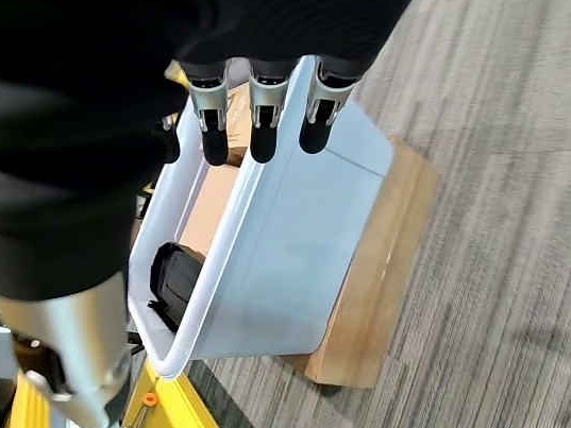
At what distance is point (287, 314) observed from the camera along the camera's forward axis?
19.06 inches

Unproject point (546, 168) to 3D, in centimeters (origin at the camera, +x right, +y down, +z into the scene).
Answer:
(39.3, -6.9, 55.5)

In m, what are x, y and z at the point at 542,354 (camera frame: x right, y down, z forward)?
(0.347, 0.191, 0.495)

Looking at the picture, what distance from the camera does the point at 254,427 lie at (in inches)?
32.88

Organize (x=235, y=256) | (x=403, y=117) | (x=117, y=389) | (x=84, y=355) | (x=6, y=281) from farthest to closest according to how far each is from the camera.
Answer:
1. (x=403, y=117)
2. (x=235, y=256)
3. (x=117, y=389)
4. (x=84, y=355)
5. (x=6, y=281)

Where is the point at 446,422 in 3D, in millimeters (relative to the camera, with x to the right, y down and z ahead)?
(247, 323, 551)

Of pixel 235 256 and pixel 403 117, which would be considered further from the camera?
pixel 403 117

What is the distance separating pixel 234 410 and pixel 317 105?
0.966 meters

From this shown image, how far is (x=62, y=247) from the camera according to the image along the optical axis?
0.194 feet

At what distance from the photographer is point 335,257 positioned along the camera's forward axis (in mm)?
519

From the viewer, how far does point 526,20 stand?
0.643 m

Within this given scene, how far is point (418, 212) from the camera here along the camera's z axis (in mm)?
628

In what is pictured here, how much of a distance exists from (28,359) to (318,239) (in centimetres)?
42.7

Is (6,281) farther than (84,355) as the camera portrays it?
No

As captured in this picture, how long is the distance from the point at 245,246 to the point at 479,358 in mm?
407

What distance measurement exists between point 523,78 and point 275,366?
30.45 inches

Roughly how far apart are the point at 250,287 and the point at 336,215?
6.62 inches

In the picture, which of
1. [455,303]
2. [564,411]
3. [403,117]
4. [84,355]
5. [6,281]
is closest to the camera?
[6,281]

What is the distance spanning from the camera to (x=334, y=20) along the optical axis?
0.072m

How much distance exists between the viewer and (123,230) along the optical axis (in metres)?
0.067

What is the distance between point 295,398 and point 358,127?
23.95 inches

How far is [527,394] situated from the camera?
19.46 inches

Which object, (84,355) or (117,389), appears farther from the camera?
(117,389)
